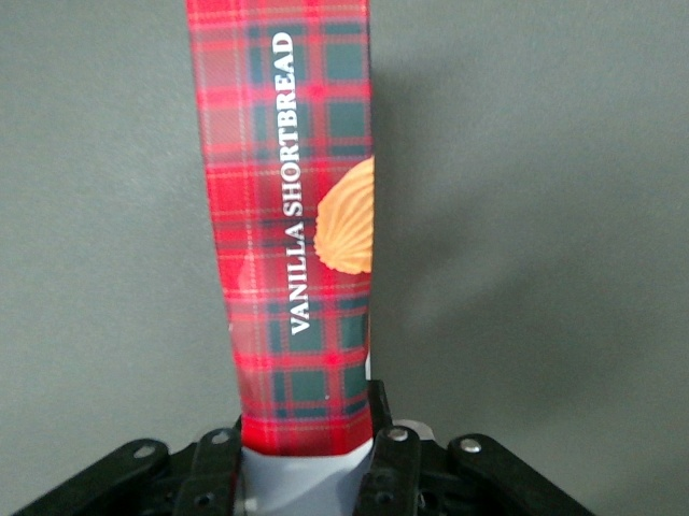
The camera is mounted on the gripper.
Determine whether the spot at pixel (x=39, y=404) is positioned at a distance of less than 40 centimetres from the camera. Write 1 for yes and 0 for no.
1
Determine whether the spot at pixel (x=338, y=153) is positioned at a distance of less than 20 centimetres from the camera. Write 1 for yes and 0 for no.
1
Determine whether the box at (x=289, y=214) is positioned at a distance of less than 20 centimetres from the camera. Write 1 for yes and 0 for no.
1
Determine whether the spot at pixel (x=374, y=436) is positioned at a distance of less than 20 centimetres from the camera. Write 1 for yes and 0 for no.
1
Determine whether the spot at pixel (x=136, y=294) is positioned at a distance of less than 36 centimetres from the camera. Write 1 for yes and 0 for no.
1
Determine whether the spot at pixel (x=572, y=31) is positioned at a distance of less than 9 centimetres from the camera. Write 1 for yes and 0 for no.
0
